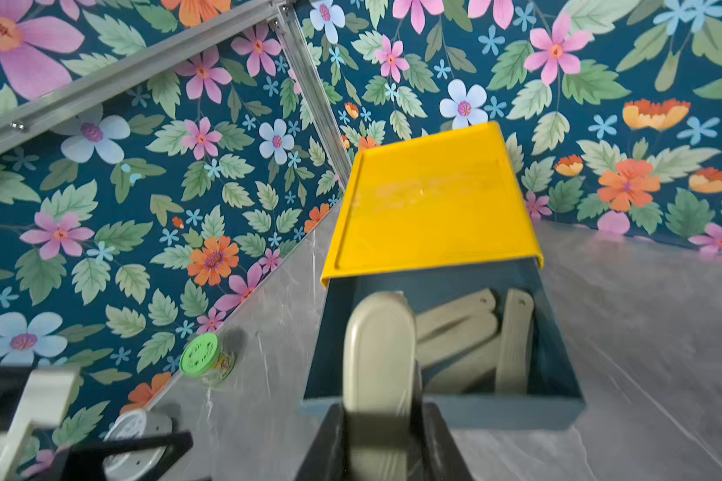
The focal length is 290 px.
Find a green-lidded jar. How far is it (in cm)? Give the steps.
Location: (206, 363)
Endpoints: (189, 342), (222, 380)
Span in the image = √((222 − 189)² + (380 − 342)²) = 50 px
True span ≈ 8.4 cm
Depth = focal length × true span ÷ span in the image = 290 × 8.4 ÷ 50 = 48.7 cm
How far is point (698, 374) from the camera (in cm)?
32.9
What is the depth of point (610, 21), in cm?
32.1
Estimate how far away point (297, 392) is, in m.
0.450
